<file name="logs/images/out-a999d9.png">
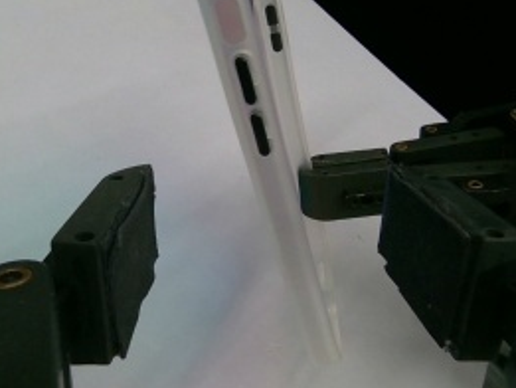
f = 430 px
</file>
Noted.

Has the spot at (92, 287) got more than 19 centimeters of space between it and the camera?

No

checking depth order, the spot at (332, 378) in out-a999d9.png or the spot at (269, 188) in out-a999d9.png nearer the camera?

spot at (269, 188) in out-a999d9.png

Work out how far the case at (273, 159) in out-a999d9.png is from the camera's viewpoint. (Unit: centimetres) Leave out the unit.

10.7

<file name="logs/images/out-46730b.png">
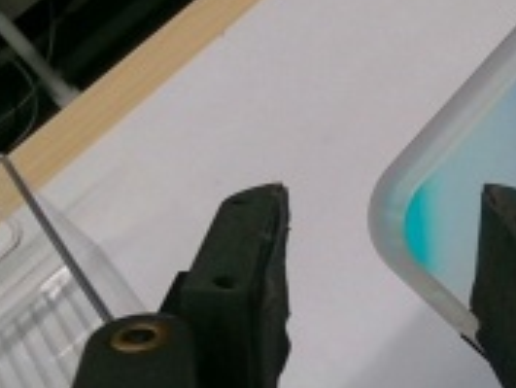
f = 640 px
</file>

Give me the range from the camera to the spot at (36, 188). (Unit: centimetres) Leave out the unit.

44.4

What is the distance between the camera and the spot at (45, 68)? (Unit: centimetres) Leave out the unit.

167.6

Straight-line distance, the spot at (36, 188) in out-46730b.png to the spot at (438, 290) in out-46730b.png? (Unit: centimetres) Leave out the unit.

37.6

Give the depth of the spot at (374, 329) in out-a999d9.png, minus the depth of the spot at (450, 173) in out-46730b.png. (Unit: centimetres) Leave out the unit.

15.4

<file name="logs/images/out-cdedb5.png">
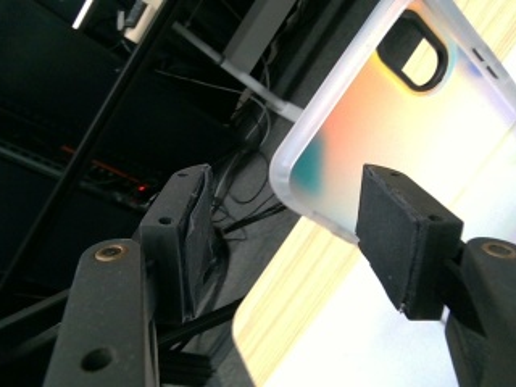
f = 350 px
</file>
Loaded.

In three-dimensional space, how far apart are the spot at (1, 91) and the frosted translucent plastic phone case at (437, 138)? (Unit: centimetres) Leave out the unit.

159.4

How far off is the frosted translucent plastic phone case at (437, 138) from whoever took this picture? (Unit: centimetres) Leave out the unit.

12.9

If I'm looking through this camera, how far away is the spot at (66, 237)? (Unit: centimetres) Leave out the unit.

110.8

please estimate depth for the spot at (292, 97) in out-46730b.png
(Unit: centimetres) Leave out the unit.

36.8

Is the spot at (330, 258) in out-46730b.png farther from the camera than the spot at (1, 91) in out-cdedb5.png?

No

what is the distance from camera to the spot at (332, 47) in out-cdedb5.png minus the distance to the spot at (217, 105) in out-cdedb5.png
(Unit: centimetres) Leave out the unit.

-25.4

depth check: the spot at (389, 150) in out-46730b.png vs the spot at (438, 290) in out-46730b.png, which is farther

spot at (389, 150) in out-46730b.png

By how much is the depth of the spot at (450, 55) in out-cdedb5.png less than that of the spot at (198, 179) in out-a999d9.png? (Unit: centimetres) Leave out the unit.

15.0

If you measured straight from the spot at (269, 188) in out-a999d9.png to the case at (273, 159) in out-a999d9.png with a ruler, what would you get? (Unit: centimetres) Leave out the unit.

0.9

